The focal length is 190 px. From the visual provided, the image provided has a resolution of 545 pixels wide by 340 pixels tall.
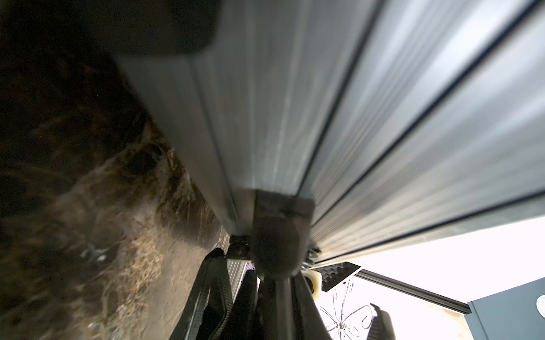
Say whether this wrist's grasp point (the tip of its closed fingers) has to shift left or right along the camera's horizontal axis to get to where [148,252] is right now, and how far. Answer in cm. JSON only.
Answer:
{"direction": "left", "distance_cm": 6.6}

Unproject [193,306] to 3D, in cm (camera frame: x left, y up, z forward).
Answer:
(4.5, -7.5, 11.1)

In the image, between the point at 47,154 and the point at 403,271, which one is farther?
the point at 403,271

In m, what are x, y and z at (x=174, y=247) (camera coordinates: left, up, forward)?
(0.066, -0.050, 0.130)

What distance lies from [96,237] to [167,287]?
8.6cm

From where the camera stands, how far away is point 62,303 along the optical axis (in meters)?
0.063

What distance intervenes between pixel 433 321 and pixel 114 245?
1091 mm

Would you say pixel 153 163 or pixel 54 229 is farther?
pixel 153 163

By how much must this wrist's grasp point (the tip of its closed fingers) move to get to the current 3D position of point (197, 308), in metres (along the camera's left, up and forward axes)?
(0.043, -0.025, 0.016)

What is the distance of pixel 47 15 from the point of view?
4.3 centimetres

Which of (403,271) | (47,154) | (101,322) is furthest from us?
(403,271)

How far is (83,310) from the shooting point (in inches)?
2.85

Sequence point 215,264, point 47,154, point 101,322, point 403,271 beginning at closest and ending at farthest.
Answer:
point 47,154 < point 101,322 < point 215,264 < point 403,271

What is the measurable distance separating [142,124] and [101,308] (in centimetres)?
7.6

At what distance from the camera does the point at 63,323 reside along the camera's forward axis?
0.216 ft

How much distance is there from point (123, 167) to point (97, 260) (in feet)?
0.113

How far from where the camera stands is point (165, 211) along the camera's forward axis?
4.32 inches

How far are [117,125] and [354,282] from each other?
94.3 centimetres

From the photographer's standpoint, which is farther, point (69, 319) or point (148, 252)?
point (148, 252)

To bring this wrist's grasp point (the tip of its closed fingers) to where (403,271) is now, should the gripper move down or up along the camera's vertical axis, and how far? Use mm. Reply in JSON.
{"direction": "down", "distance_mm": 330}

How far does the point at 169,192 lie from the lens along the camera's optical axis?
0.109 metres

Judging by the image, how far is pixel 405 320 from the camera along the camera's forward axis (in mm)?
723

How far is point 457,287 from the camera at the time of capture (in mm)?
721

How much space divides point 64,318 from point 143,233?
36mm

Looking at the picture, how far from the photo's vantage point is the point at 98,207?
0.068 meters

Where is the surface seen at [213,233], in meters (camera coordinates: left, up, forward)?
(0.062, -0.065, 0.209)

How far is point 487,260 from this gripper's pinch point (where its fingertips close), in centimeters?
87.8
